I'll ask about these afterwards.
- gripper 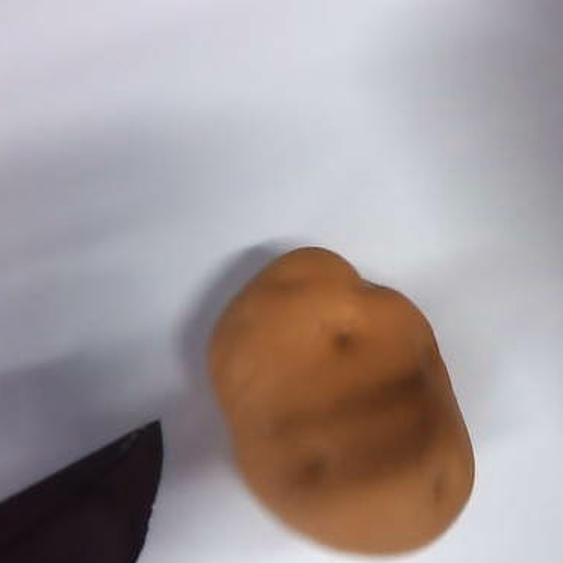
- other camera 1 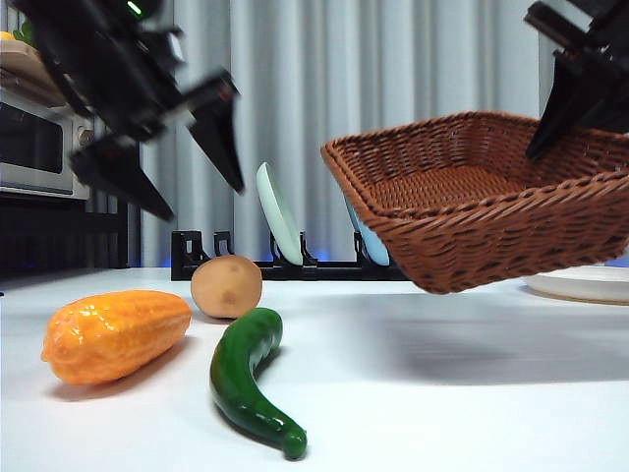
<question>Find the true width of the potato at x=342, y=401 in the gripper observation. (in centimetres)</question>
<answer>6.9 centimetres.</answer>
